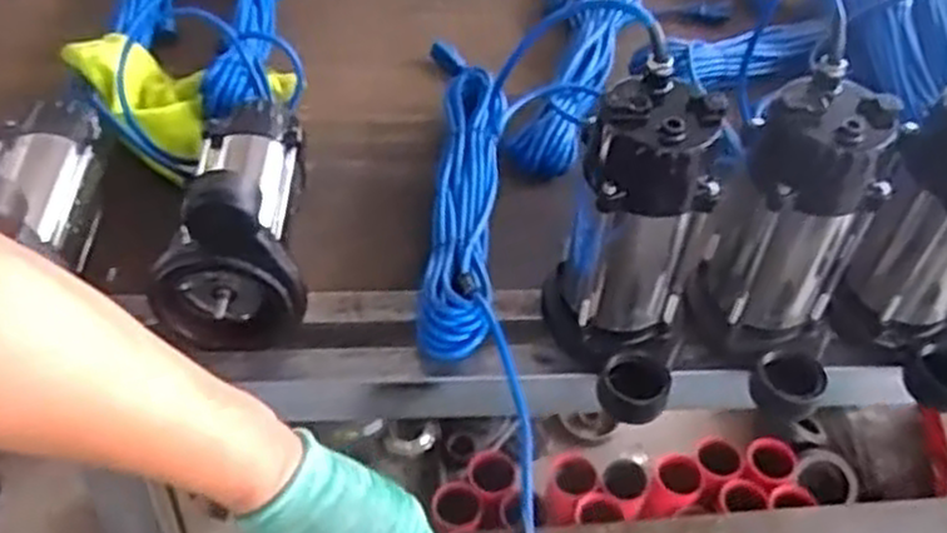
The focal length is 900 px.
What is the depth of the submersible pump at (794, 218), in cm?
69.7
